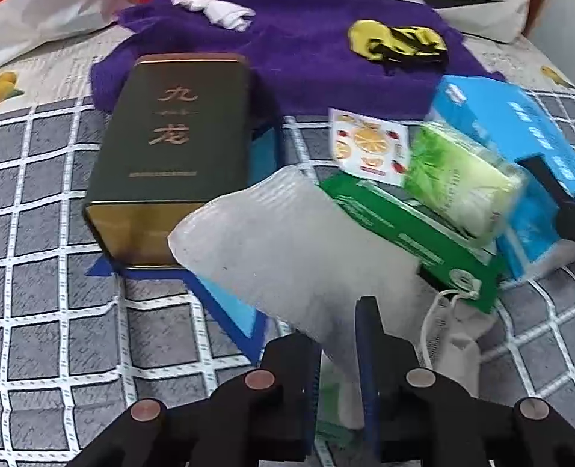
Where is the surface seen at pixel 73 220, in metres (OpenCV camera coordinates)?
(-0.135, -0.006, 0.204)

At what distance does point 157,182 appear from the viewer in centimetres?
15.4

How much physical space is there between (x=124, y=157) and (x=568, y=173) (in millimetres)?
267

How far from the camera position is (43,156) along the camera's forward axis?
0.222 m

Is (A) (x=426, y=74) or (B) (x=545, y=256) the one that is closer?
(B) (x=545, y=256)

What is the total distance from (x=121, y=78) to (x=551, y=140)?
303 millimetres

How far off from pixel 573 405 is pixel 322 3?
0.458 meters

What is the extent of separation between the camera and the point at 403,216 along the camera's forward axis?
21.7cm

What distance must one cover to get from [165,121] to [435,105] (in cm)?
20.7

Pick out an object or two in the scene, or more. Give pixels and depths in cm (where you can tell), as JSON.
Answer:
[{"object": "green packet", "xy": [409, 241]}, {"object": "purple towel", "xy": [307, 49], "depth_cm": 32.4}, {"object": "dark tin", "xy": [175, 157], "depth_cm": 16.2}, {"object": "light-green tissue pack", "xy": [464, 181], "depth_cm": 19.7}, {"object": "white mesh pouch", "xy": [295, 241]}, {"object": "blue tissue pack", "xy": [518, 133], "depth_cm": 21.2}]

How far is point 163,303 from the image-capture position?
0.616 ft

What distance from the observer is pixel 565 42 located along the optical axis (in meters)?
0.517

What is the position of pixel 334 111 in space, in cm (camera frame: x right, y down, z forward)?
(3.4, -9.3, 27.1)

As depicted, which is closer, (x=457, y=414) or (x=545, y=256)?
(x=457, y=414)

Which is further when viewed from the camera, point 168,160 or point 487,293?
point 487,293

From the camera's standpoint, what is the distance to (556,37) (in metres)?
0.534

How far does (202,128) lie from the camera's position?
0.174 m

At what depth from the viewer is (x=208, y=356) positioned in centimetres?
17.3
